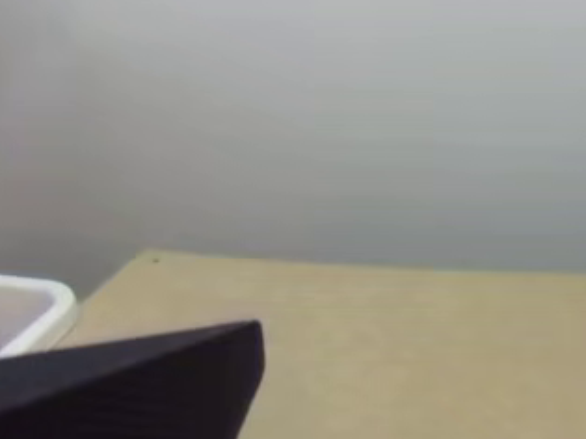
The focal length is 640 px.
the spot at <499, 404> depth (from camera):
30.3 cm.
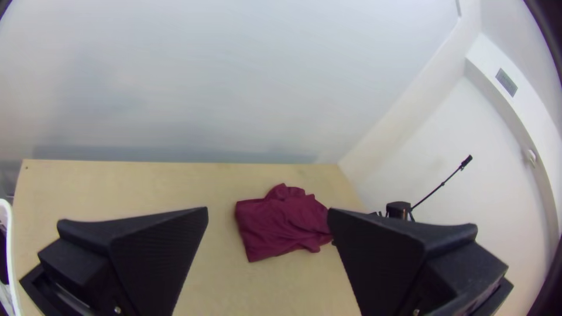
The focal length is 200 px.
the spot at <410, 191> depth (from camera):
164.7 cm.
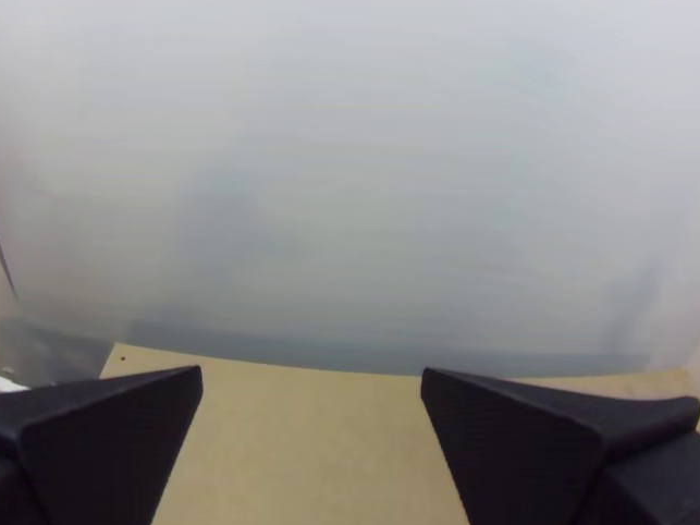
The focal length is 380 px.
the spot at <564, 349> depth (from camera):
70.0 cm.
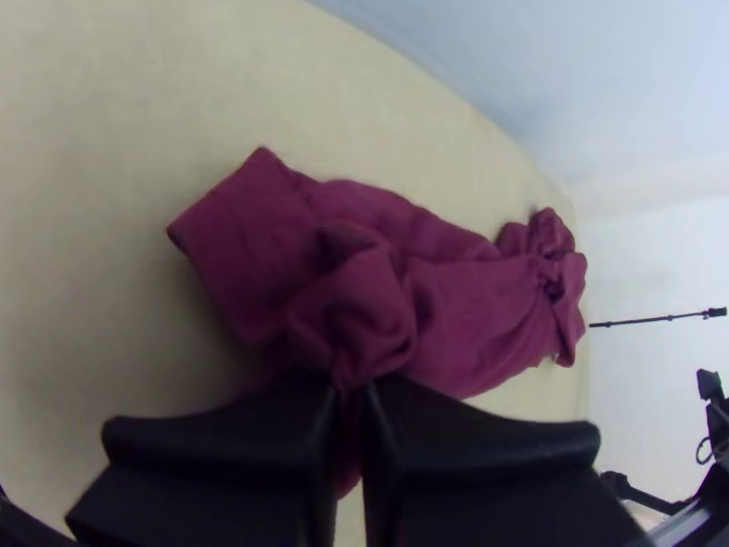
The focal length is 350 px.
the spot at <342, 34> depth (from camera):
20.3 cm.
